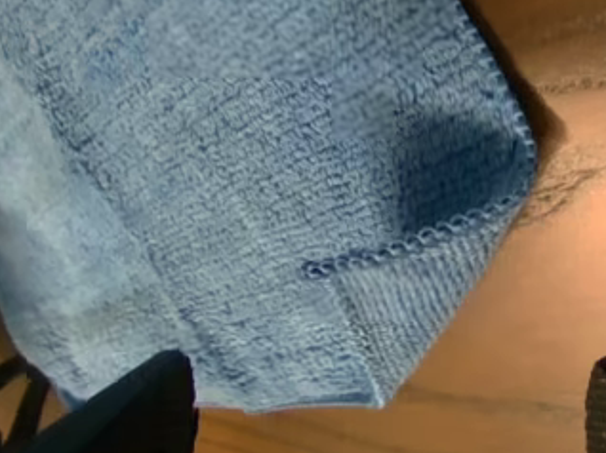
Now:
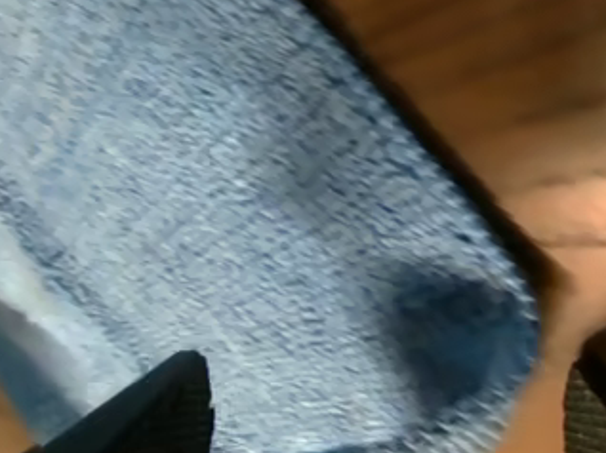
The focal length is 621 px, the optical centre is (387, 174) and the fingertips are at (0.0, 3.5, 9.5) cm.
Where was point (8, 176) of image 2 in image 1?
[53, 61]
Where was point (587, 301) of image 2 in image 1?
[579, 145]
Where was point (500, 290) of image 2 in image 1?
[508, 139]
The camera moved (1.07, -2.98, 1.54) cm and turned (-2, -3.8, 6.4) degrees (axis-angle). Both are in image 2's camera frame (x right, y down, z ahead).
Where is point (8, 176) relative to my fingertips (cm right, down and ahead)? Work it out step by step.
In image 1: (53, 61)
Lens distortion: small
With the camera's turn undone = (53, 61) rotated by (2, 3.8, -6.4) degrees = (91, 77)
Disparity in y = 77 − 176 = -99 px
Pixels from centre = 77 − 174 = -97 px
Depth = (focal length × move down − pixels from centre × move ahead) ÷ disparity = (621 × (-2.98) − (-97) × 1.54) ÷ (-99) = (-1850.58 − (-149.38)) ÷ (-99) = -1701.2 ÷ (-99) = 17.2 cm
Right of the camera = (x − centre x) × depth ÷ focal length = (8 − 387) × 17.2 ÷ 621 = -10.5 cm
Down from the camera = (y − centre y) × depth ÷ focal length = (176 − 174) × 17.2 ÷ 621 = 0.1 cm
From the fingertips = (right, down, depth) − fingertips = (-10.5, 0.1, 17.2) − (0.0, 3.5, 9.5) = (-10.5, -3.4, 7.7) cm
Between the fingers? no
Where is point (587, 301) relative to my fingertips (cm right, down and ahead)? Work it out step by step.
In image 1: (579, 145)
Lens distortion: small
With the camera's turn undone = (579, 145) rotated by (2, 3.8, -6.4) degrees = (620, 98)
Disparity in y = 98 − 301 = -203 px
Pixels from centre = 98 − 174 = -76 px
Depth = (focal length × move down − pixels from centre × move ahead) ÷ disparity = (621 × (-2.98) − (-76) × 1.54) ÷ (-203) = (-1850.58 − (-117.04)) ÷ (-203) = -1733.54 ÷ (-203) = 8.5 cm
Right of the camera = (x − centre x) × depth ÷ focal length = (587 − 387) × 8.5 ÷ 621 = 2.7 cm
Down from the camera = (y − centre y) × depth ÷ focal length = (301 − 174) × 8.5 ÷ 621 = 1.7 cm
From the fingertips = (right, down, depth) − fingertips = (2.7, 1.7, 8.5) − (0.0, 3.5, 9.5) = (2.7, -1.8, -1.0) cm
Between the fingers? no
